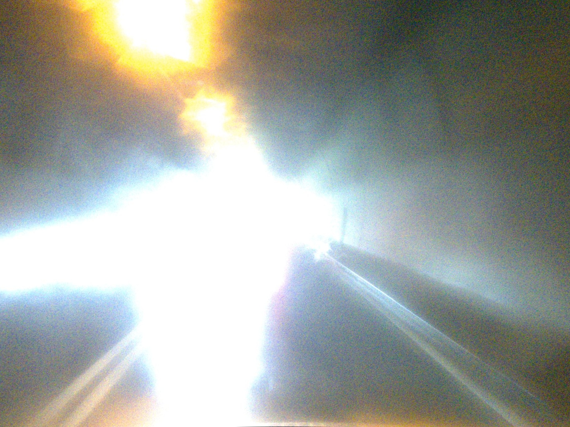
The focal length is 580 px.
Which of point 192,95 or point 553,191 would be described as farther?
point 192,95

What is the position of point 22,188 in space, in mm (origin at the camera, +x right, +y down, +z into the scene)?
(-7231, -650, 15809)

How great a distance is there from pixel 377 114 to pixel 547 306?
398 inches

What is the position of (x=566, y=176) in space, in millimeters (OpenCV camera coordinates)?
(3487, -441, 7148)

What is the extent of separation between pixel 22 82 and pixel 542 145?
12.3m

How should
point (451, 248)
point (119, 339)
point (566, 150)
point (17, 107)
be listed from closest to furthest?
point (119, 339), point (566, 150), point (451, 248), point (17, 107)

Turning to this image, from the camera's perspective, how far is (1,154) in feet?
47.3

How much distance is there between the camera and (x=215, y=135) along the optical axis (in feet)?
88.1

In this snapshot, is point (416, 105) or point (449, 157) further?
point (416, 105)

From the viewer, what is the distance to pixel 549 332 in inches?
264

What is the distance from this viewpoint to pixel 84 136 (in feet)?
65.4

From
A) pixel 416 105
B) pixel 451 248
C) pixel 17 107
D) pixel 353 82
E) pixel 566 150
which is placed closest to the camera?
pixel 566 150

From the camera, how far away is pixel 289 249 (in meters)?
28.6

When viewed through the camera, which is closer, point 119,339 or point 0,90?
point 119,339

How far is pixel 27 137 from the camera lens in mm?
15862

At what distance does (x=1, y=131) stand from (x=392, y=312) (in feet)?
36.0

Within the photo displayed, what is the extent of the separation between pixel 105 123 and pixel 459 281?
15.1 metres

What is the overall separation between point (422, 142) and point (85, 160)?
13038 millimetres

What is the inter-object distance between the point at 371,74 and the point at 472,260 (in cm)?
665

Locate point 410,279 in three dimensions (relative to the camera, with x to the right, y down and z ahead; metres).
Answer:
(2.67, 1.34, 12.22)

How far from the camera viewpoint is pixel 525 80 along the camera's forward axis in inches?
312

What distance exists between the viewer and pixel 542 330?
6.84 metres

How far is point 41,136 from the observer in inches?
653
